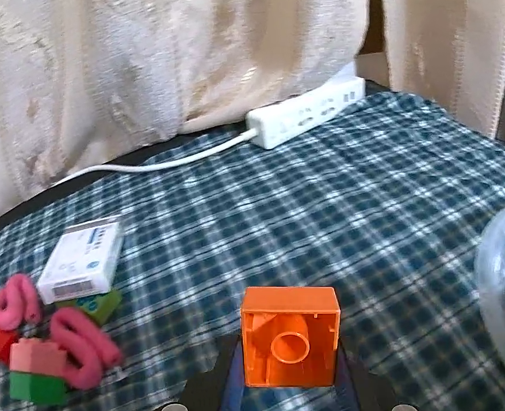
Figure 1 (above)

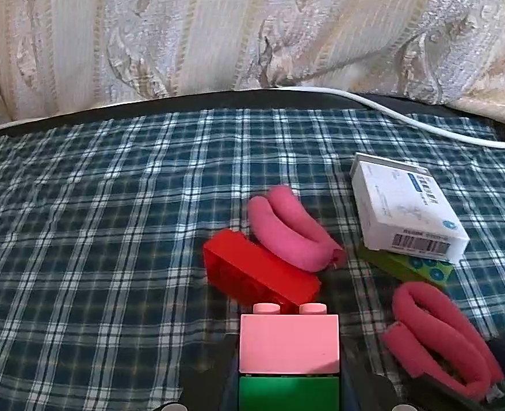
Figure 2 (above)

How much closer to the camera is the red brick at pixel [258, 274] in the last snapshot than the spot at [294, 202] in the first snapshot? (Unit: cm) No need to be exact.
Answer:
15
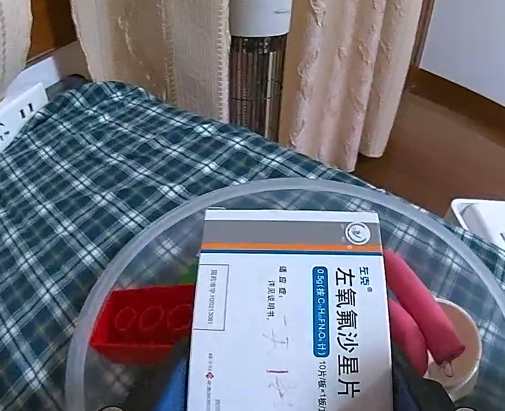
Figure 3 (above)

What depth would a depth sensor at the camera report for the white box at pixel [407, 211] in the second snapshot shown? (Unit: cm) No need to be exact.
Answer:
20
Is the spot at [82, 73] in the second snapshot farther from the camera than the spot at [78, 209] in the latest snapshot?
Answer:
yes
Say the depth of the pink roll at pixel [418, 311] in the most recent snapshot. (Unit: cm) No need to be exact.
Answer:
14
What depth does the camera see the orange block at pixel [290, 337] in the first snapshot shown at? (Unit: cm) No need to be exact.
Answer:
11
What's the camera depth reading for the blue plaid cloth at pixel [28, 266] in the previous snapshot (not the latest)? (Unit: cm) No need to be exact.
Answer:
22
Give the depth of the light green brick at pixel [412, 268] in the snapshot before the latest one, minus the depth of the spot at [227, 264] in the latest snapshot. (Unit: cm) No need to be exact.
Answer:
8
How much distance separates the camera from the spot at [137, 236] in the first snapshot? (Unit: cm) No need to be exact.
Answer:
33
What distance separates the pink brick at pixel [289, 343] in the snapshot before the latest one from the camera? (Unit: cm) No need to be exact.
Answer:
10
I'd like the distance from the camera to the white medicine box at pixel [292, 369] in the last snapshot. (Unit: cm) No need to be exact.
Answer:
9
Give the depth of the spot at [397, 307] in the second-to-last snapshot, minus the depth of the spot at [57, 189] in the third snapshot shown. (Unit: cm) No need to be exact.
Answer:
-10
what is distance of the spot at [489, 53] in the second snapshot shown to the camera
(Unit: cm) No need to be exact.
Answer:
29
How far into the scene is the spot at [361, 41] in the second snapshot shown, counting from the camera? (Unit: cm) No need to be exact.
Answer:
33
